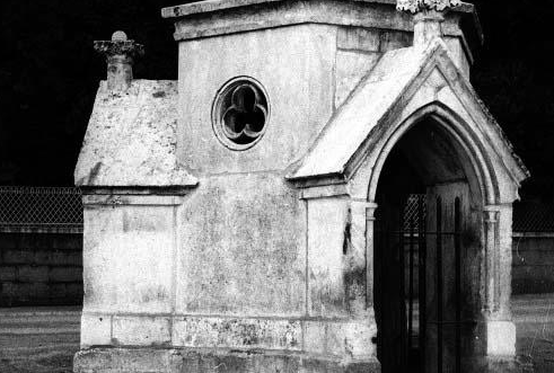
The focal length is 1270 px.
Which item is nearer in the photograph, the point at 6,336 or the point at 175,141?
the point at 175,141

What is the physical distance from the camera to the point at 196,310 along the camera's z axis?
41.6ft

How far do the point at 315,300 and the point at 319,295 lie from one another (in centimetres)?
9

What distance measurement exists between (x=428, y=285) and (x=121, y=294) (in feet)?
10.3

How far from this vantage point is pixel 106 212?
1309cm

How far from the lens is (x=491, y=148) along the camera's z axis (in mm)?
11910

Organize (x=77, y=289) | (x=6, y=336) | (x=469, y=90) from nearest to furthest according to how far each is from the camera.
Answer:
1. (x=469, y=90)
2. (x=6, y=336)
3. (x=77, y=289)

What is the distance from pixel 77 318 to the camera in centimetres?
2216

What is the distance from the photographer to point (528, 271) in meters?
25.9

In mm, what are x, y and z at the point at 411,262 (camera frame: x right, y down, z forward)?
(1294, 729, 12155)

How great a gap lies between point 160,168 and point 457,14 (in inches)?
134

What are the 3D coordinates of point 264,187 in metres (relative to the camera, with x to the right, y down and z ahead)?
(-0.12, 0.01, 12.35)

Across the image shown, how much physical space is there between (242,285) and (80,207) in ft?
41.6

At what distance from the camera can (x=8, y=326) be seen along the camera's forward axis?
66.7ft

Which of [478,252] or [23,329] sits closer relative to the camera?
[478,252]

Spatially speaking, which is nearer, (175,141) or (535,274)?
(175,141)

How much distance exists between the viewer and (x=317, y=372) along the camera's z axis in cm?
1150

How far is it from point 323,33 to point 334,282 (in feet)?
8.00

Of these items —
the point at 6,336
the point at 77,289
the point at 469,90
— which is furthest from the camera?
the point at 77,289

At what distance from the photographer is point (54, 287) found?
980 inches

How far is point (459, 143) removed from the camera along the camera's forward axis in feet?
39.2

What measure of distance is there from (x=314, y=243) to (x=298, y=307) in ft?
2.16

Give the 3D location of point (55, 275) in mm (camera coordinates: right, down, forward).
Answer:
(-4309, 1739, 24887)
